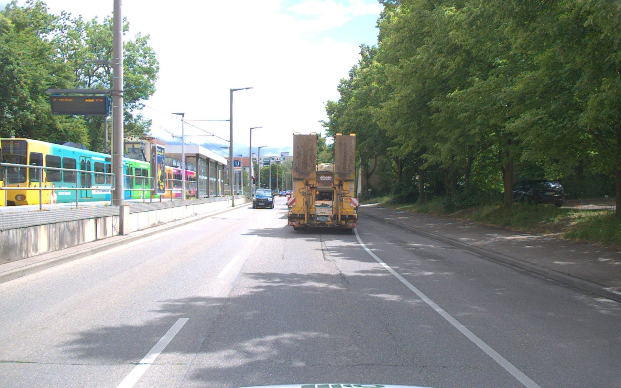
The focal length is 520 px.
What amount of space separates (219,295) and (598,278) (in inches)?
254

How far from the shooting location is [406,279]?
9289 mm

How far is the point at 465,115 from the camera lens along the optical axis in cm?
1805

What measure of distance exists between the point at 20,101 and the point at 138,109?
23.8m

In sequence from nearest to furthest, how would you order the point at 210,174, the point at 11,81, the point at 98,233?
1. the point at 98,233
2. the point at 11,81
3. the point at 210,174

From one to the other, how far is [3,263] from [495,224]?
1682 centimetres

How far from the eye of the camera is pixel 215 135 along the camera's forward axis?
1745 inches

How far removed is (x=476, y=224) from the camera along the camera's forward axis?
2113 cm

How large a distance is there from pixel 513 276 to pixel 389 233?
384 inches

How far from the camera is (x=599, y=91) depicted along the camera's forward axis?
10.1 meters

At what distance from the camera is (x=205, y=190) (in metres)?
31.8

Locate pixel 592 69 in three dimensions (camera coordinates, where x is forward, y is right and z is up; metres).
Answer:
(9.91, 5.25, 2.20)

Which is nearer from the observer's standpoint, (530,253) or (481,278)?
(481,278)

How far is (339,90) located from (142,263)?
38.2 m

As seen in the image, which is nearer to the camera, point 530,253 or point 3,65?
point 530,253

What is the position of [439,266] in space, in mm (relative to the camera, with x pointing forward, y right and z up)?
(11133, 2630, -1530)

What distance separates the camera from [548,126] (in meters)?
11.8

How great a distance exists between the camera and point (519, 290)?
8401 millimetres

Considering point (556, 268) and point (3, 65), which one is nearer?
point (556, 268)

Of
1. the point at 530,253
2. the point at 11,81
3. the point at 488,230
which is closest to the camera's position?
the point at 530,253

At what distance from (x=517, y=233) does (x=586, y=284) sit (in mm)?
8196

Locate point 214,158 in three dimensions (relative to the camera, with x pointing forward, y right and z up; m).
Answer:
(33.50, -6.45, 1.99)

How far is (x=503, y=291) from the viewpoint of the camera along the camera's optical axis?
8333 millimetres
